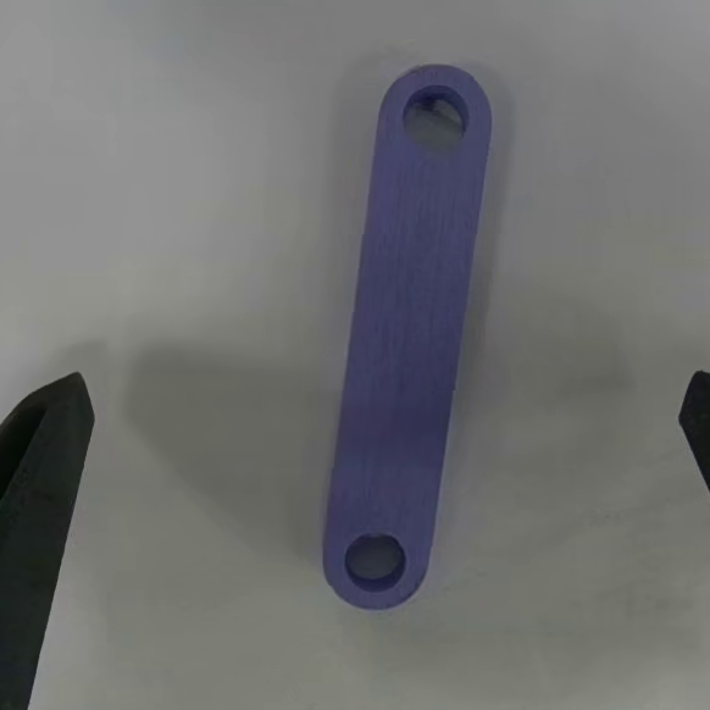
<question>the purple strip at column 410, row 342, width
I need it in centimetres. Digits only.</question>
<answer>1.8</answer>
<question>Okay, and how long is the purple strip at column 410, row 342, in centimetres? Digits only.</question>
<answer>8.8</answer>
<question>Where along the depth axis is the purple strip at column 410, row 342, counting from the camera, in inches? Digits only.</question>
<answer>5.0</answer>
